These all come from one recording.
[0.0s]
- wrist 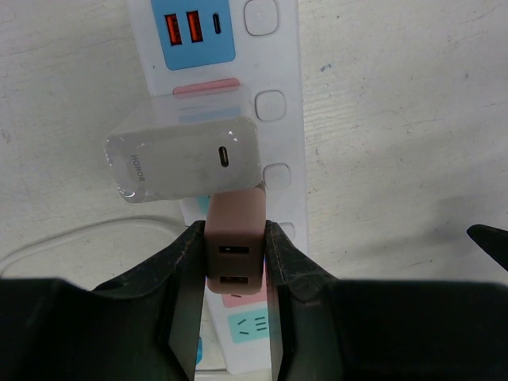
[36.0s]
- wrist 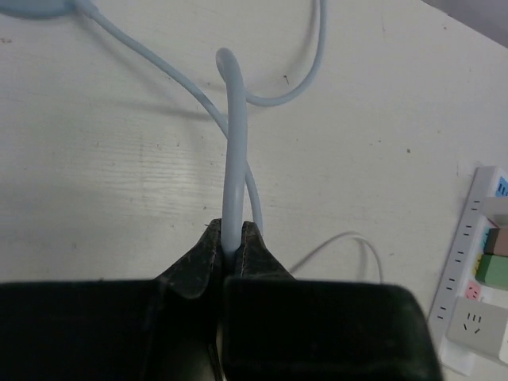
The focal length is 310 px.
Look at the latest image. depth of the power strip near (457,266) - 43.8 cm.
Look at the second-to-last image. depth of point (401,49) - 18.8 cm.
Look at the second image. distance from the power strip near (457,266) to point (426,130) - 19.9 cm.
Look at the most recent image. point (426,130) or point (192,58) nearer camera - Point (192,58).
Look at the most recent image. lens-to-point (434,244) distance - 44.3 cm.
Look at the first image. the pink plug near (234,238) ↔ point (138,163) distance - 4.7 cm.
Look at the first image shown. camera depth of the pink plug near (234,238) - 12.7 cm.
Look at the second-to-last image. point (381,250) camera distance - 26.5 cm.
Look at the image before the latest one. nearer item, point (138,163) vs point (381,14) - Point (138,163).
